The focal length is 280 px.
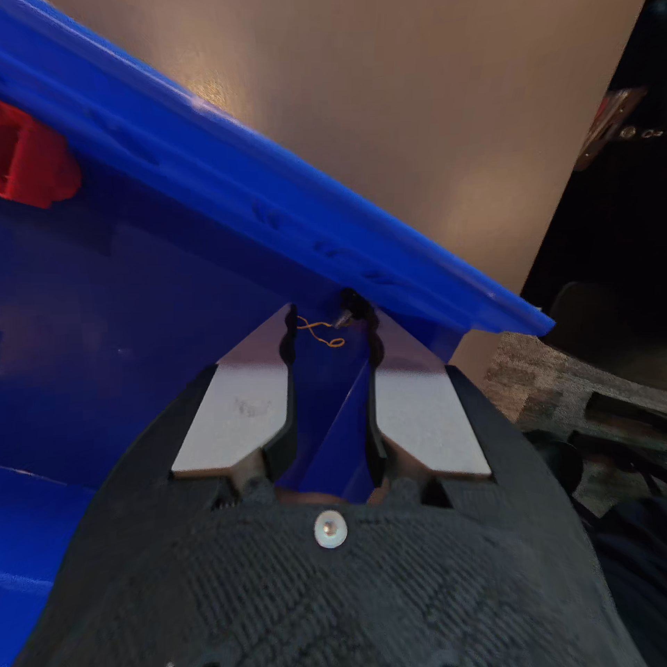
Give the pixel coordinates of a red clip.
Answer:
[32,162]

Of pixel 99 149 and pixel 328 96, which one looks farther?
pixel 328 96

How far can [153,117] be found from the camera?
6.6 cm

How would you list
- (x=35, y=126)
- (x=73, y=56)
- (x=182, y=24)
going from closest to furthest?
(x=73, y=56), (x=35, y=126), (x=182, y=24)

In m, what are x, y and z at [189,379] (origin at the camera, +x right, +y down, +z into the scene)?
(-0.087, 0.028, 0.169)

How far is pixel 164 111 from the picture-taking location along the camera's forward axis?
0.201 feet

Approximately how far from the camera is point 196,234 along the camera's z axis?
15.2 cm

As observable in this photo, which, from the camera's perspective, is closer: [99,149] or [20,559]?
[99,149]

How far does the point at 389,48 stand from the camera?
14.8cm

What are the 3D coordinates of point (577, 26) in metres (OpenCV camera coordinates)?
(0.139, -0.175, 0.160)

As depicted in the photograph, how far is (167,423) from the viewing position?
0.073 meters

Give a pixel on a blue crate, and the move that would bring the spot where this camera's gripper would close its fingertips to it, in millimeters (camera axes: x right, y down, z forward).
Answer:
(180, 231), offset (-82, -40, -2)

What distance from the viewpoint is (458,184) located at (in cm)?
17.0

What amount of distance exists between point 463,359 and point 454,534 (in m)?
0.165

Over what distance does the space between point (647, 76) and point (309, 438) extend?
1.413 feet

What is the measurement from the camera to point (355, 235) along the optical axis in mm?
82

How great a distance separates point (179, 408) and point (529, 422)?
1.499 metres

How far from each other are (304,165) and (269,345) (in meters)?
0.059

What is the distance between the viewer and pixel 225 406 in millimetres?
78
